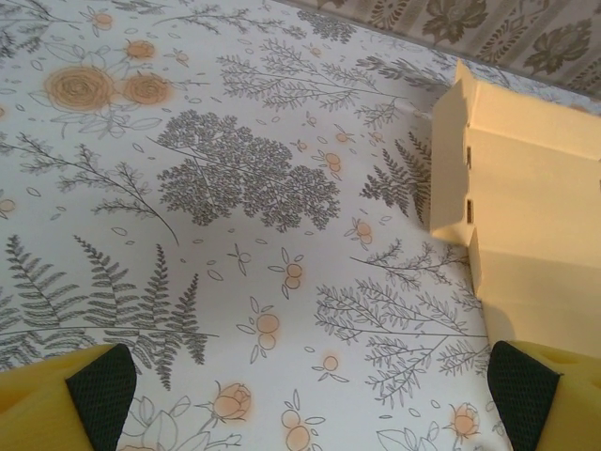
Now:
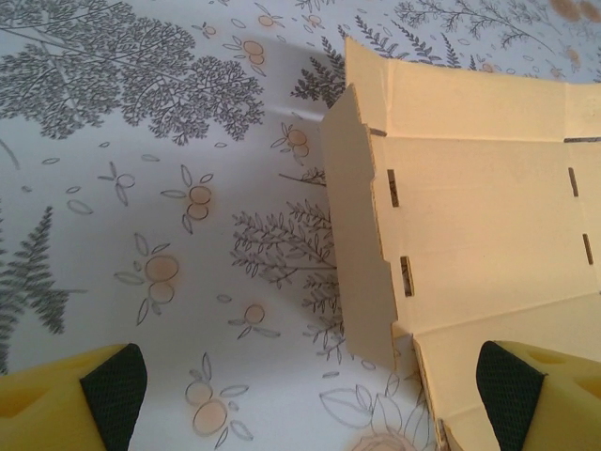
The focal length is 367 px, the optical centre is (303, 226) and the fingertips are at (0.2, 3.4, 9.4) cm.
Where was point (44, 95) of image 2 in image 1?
[195, 194]
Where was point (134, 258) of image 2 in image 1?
[249, 315]
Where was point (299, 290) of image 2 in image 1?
[362, 348]
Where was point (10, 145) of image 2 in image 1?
[174, 229]
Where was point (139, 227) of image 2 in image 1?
[253, 292]
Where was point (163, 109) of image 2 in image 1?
[270, 205]
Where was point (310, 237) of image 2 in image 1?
[371, 307]
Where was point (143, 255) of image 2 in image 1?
[255, 312]
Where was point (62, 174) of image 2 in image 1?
[205, 251]
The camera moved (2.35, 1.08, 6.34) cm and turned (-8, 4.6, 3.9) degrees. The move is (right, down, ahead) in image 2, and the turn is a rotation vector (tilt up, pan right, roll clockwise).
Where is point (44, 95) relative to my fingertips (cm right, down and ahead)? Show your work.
Match in image 1: (195, 194)
Lens distortion: small
Without the rotation = (195, 194) rotated by (8, -4.6, -3.9) degrees = (156, 149)
Parallax in x = 156 - 44 = 112 px
Pixels from centre = 156 - 303 = -147 px
Depth = (focal length * move right - pixels from centre * move ahead) / parallax = (367 * 2.35 - (-147) * 6.34) / 112 = (862.45 - (-931.98)) / 112 = 1794.43 / 112 = 16.0 cm
Right of the camera ≈ -11.5 cm
Down from the camera ≈ -5.8 cm
Offset = (right, down, depth) - fingertips = (-11.5, -5.8, 16.0) - (0.2, 3.4, 9.4) = (-11.7, -9.2, 6.6) cm
Between the fingers? no
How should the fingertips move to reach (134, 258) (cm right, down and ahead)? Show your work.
Match in image 1: (249, 315)
Lens distortion: small
Without the rotation = (249, 315) rotated by (8, -4.6, -3.9) degrees = (225, 267)
Parallax in x = 225 - 134 = 91 px
Pixels from centre = 225 - 303 = -78 px
Depth = (focal length * move right - pixels from centre * move ahead) / parallax = (367 * 2.35 - (-78) * 6.34) / 91 = (862.45 - (-494.52)) / 91 = 1356.97 / 91 = 14.9 cm
Right of the camera = (x - centre x) * depth / focal length = (134 - 303) * 14.9 / 367 = -6.9 cm
Down from the camera = (y - centre y) * depth / focal length = (258 - 226) * 14.9 / 367 = 1.3 cm
Offset = (right, down, depth) - fingertips = (-6.9, 1.3, 14.9) - (0.2, 3.4, 9.4) = (-7.1, -2.1, 5.5) cm
Between the fingers? no
